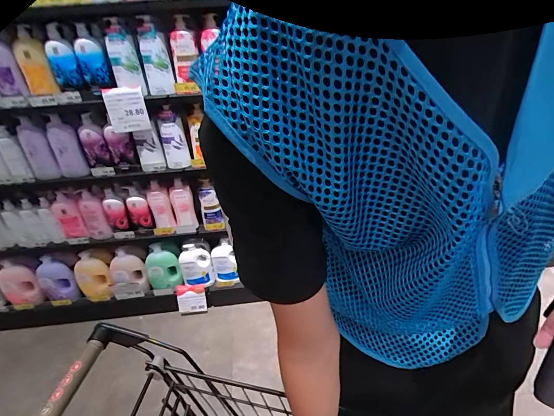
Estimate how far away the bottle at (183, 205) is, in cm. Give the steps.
Endpoints: (176, 177), (188, 233)
Physical size ≈ 26.3 cm
Size in pixels = √((188 - 176)² + (233 - 177)²) = 57 px
Focal length ≈ 310 px
Distance from the camera = focal length · physical size / size in pixels = 310 · 26.3 / 57 = 143.0 cm
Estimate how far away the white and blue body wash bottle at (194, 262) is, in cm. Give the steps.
Endpoints: (193, 243), (193, 285)
Physical size ≈ 21.7 cm
Size in pixels = 285 - 243 = 42 px
Distance from the camera = focal length · physical size / size in pixels = 310 · 21.7 / 42 = 160.2 cm
